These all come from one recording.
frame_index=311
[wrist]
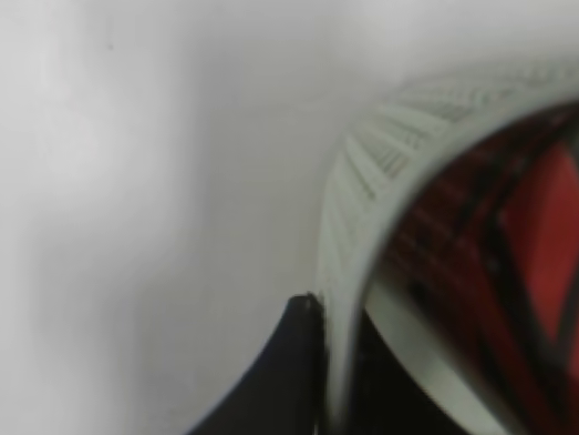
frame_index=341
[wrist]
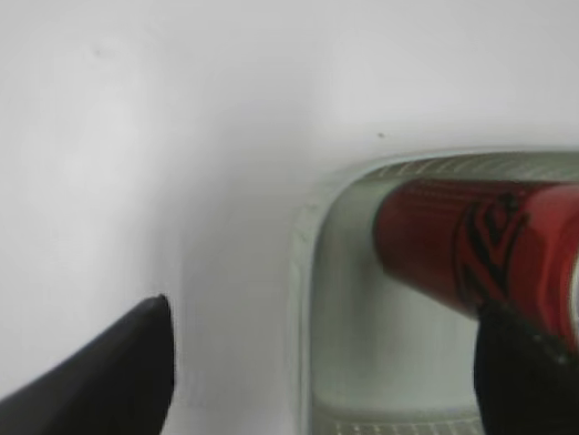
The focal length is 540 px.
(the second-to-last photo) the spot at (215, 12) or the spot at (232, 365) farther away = spot at (232, 365)
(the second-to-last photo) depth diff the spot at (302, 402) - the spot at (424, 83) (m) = -0.09
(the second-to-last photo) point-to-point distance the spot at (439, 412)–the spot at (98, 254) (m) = 0.12
